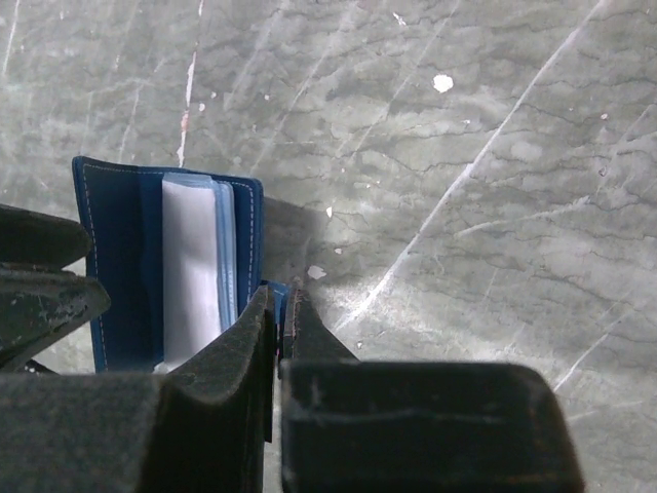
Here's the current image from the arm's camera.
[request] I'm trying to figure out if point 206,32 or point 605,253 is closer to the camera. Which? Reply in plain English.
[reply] Of the two, point 206,32 and point 605,253, the one nearest the camera is point 605,253.
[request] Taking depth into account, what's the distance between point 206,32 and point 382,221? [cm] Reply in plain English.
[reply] The actual distance between point 206,32 and point 382,221 is close to 12.0 centimetres.
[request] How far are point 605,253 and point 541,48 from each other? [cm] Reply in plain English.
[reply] The 3D distance between point 605,253 and point 541,48 comes to 7.5 centimetres.
